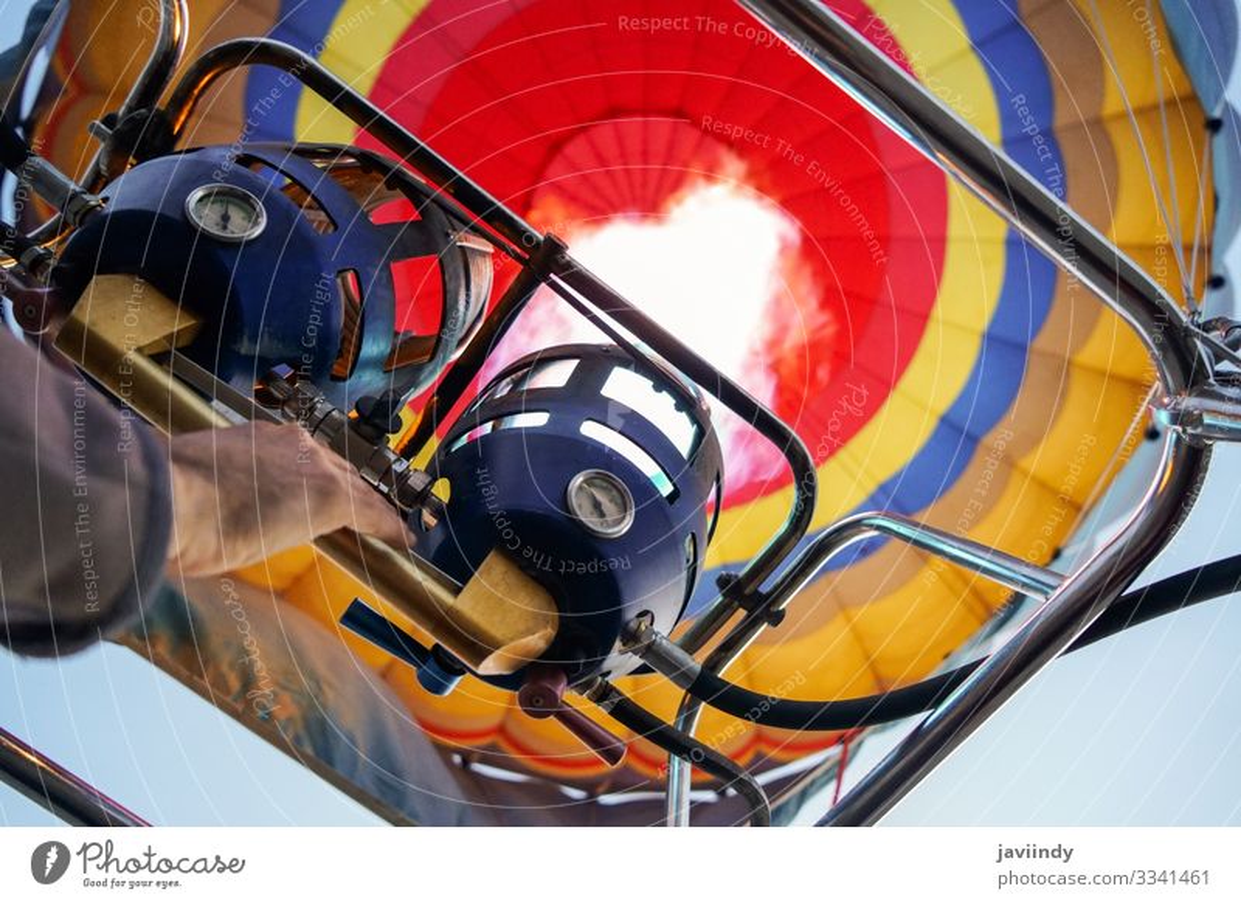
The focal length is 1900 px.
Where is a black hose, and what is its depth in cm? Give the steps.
Position in the image: (687, 751)
Endpoints: (602, 692), (770, 807)
Size in pixels = sqrt((770 - 602)**2 + (807 - 692)**2) = 204 px
True size ~ 17.4 cm
Depth = focal length * true size / size in pixels = 1900 * 17.4 / 204 = 162.1 cm
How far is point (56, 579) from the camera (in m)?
1.25
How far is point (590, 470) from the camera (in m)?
1.48
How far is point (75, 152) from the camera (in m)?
1.96
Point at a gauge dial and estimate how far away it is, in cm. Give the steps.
Position in the image: (225, 213)
Endpoints: (185, 202), (266, 224)
Size in pixels = sqrt((266 - 185)**2 + (224 - 202)**2) = 84 px
True size ~ 6.4 cm
Depth = focal length * true size / size in pixels = 1900 * 6.4 / 84 = 144.8 cm
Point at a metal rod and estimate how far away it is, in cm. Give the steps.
Position in the image: (523, 253)
Endpoints: (244, 39), (812, 514)
Size in pixels = sqrt((812 - 244)**2 + (514 - 39)**2) = 740 px
True size ~ 64.1 cm
Depth = focal length * true size / size in pixels = 1900 * 64.1 / 740 = 164.6 cm
